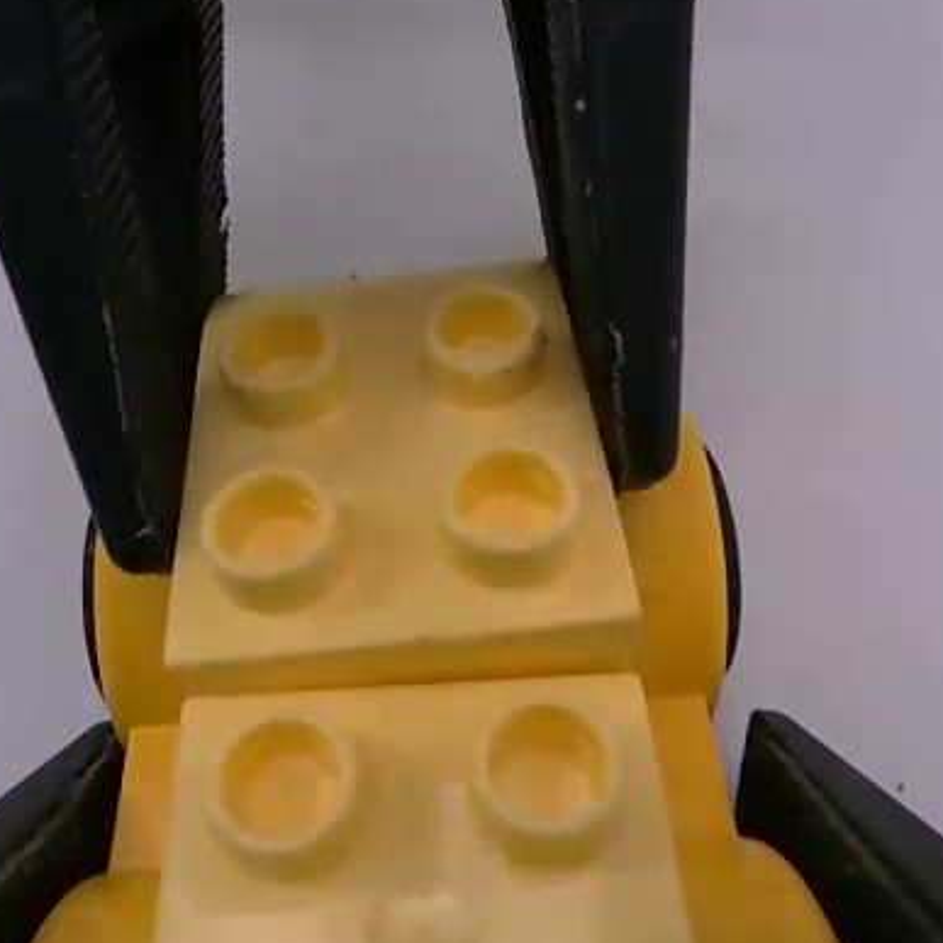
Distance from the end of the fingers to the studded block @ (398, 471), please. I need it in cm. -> Approx. 4.1 cm
